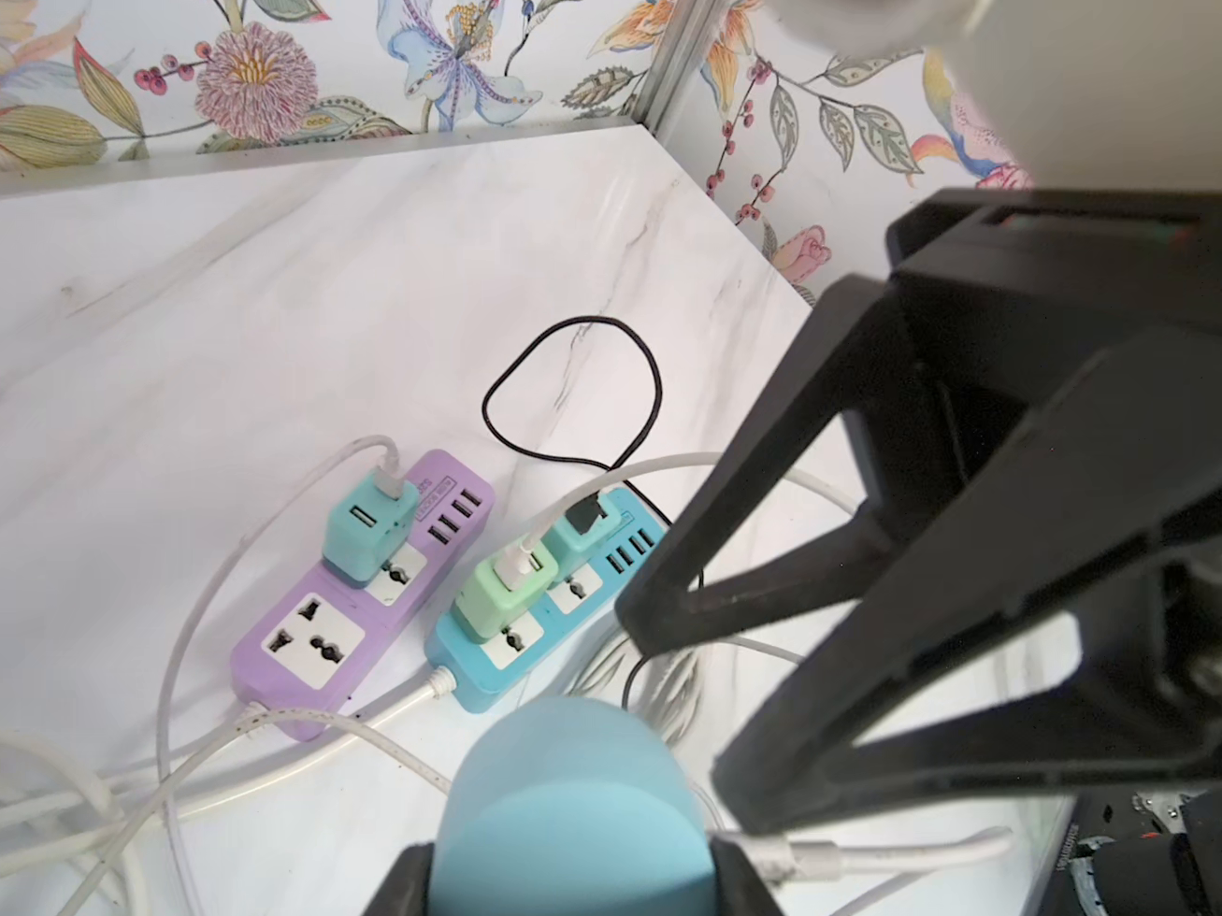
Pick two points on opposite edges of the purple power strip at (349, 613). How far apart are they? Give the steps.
Physical span: about 15.8 cm
Edge pixels: (261, 703), (482, 480)
Span in the image = sqrt((482 - 261)^2 + (703 - 480)^2) = 314 px
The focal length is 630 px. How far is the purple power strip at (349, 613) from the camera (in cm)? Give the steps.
Depth = focal length * physical span / span in the image = 630 * 15.8 / 314 = 31.7 cm
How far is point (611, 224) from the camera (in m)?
0.60
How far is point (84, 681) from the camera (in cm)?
27.8
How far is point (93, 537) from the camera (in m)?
0.31
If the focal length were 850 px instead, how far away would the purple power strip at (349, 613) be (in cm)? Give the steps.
Depth = focal length * physical span / span in the image = 850 * 15.8 / 314 = 42.8 cm
